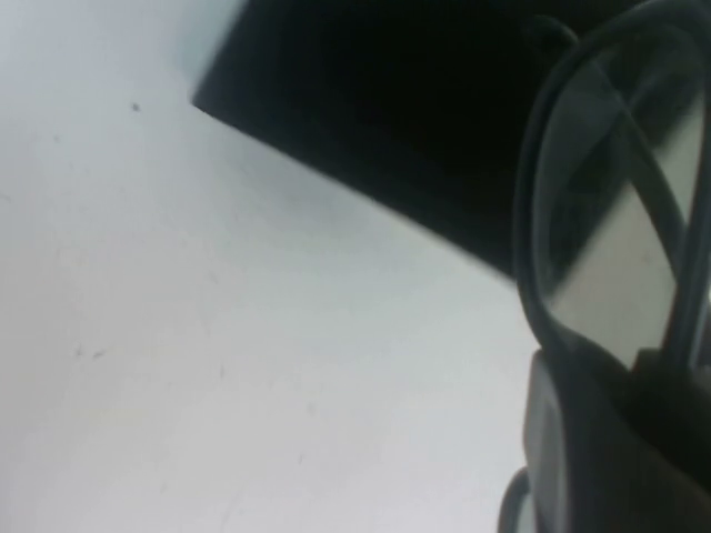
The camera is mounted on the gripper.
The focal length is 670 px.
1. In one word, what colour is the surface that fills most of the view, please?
White
2. How far away does the spot at pixel [62, 309] sit from the point where this was shot in cm? Round it.
It's about 34 cm away.
3. Depth reading at the spot at pixel [167, 292] in cm? Round it.
Maybe 32 cm.
4. which is deeper the spot at pixel [679, 426] or the spot at pixel [178, 78]
The spot at pixel [178, 78] lies farther out.
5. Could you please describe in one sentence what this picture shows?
A blurry close-up shows a dark, looped gripper finger on the right, in front of a pale, lightly marked surface and a black, straight-edged object or area at the top.
6. i need the depth for the point at [378, 100]
(Unit: cm) Round it.
It's roughly 27 cm from the lens.
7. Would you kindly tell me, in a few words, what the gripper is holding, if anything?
Nothing that can be clearly seen
